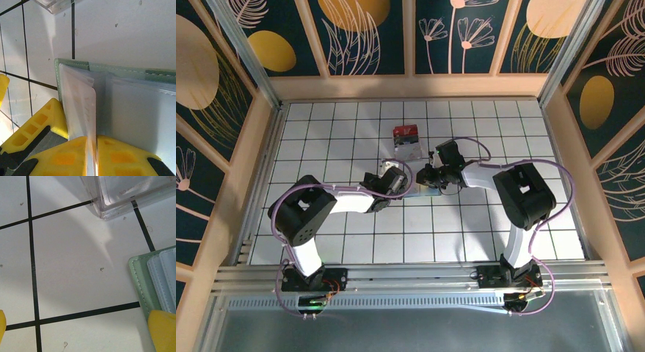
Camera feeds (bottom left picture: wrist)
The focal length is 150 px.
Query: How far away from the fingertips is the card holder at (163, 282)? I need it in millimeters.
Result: 62 mm
